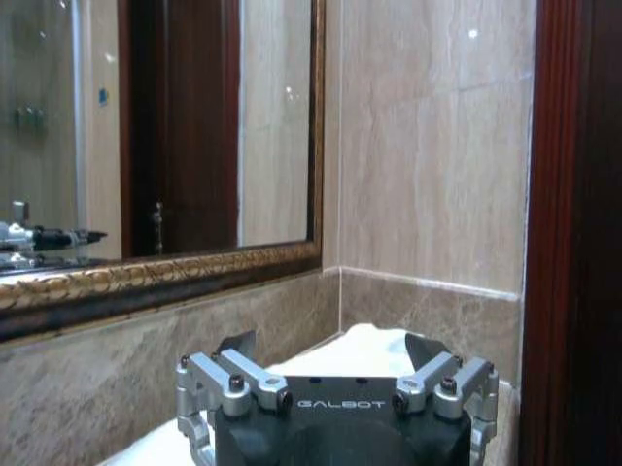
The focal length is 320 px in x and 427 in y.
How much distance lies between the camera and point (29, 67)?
6.391ft

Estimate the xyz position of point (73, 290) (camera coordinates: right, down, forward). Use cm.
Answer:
(-25.1, 4.3, 32.7)

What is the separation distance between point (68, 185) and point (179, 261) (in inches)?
69.85

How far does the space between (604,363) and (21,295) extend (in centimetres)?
86.5

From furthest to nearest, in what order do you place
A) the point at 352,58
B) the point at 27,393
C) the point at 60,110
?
1. the point at 60,110
2. the point at 352,58
3. the point at 27,393

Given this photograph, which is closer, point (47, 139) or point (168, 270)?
point (168, 270)

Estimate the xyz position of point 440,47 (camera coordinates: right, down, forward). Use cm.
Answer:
(25.6, -28.8, 64.2)

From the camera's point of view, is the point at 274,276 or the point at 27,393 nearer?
the point at 27,393

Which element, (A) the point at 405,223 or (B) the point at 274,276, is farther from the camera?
(A) the point at 405,223

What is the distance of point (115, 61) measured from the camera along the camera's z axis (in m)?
1.431

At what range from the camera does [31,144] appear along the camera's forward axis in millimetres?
2002

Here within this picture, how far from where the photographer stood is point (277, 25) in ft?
2.933

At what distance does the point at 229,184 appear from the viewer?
3.266 ft

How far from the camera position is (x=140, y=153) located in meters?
1.387

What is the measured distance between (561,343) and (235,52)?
38.22 inches

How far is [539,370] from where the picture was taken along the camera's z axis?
53.6 cm

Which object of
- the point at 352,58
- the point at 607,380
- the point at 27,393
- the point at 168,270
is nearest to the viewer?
the point at 27,393

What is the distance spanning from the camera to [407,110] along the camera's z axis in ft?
2.244

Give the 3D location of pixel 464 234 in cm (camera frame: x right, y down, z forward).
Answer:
(29.2, -0.2, 61.8)

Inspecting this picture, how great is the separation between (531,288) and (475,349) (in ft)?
0.414

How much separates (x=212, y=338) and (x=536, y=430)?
21.99 inches

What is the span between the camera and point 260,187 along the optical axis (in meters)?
0.936

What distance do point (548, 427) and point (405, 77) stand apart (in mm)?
563
